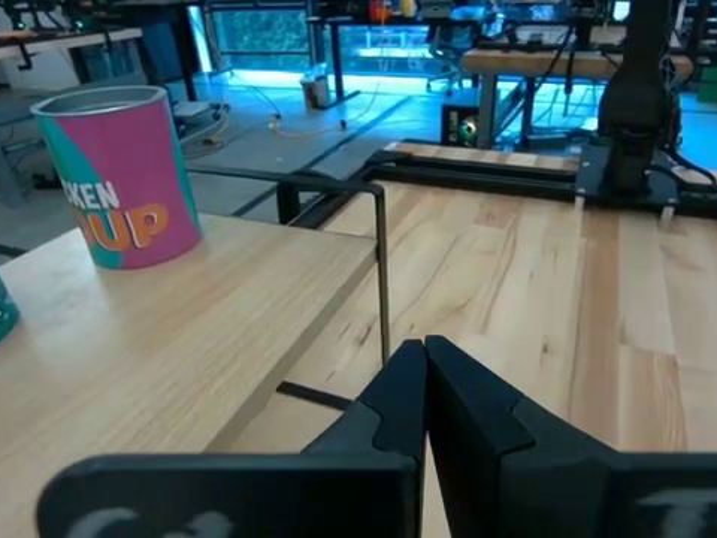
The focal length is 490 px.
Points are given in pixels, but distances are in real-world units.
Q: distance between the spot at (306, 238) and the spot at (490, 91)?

Roughly 1.8 meters.

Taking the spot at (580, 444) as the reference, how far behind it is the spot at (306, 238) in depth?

Roughly 0.2 meters.

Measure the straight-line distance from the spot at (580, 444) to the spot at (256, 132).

Roughly 4.1 meters.

